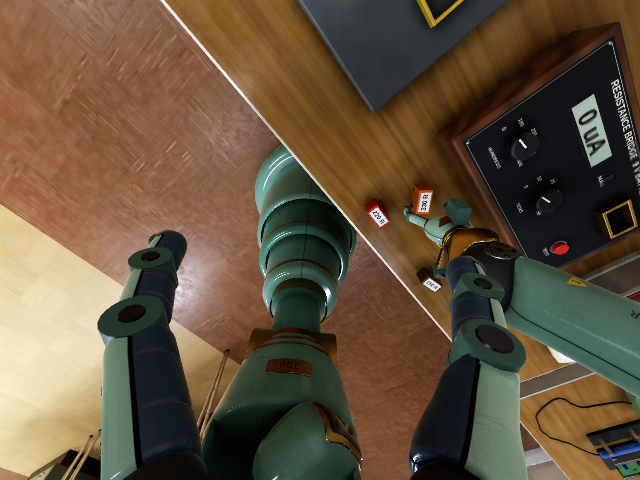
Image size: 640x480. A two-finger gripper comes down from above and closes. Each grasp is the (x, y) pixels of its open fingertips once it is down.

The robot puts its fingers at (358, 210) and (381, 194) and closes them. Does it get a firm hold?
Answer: Yes

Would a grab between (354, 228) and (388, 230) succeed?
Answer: No

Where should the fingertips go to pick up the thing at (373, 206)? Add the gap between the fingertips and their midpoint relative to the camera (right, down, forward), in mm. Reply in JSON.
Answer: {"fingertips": [[365, 218], [387, 202]], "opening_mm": 45, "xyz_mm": [96, -49, 457]}

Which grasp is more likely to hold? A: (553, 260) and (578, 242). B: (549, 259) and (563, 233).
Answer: B

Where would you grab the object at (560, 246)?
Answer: [[546, 256], [570, 236]]

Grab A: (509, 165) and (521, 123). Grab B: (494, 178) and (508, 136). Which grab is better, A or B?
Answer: A

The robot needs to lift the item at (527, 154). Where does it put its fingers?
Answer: [[504, 165], [530, 123]]

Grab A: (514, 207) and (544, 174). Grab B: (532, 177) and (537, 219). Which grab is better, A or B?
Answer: B

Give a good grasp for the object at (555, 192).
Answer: [[525, 213], [556, 180]]

